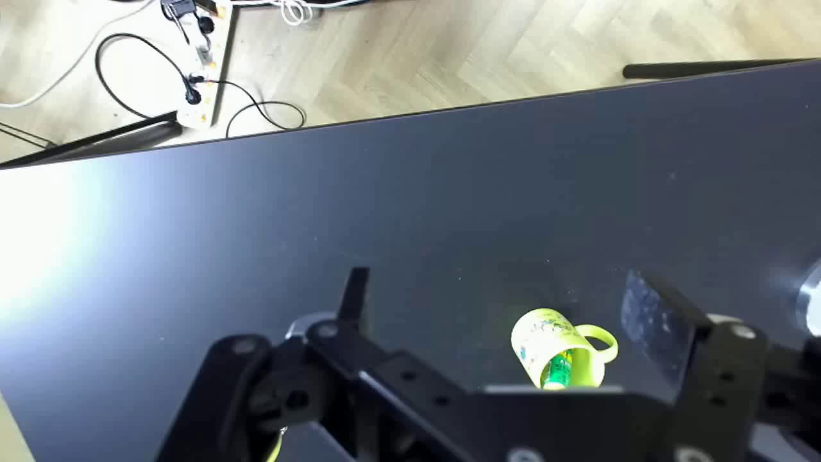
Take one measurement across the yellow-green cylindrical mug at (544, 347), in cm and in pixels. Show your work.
True size ≈ 12.2 cm
Endpoints: (511, 335), (604, 370)
Size in the image = √((604 - 511)² + (370 - 335)²) = 99 px
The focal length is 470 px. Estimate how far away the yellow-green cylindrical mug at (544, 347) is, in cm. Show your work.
Distance = focal length · true size / size in the image = 470 · 12.2 / 99 = 57.9 cm
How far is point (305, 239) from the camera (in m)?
0.567
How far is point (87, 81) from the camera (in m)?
1.171
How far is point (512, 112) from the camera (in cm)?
55.5
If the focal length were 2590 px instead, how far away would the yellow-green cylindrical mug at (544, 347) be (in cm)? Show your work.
Distance = focal length · true size / size in the image = 2590 · 12.2 / 99 = 319.2 cm
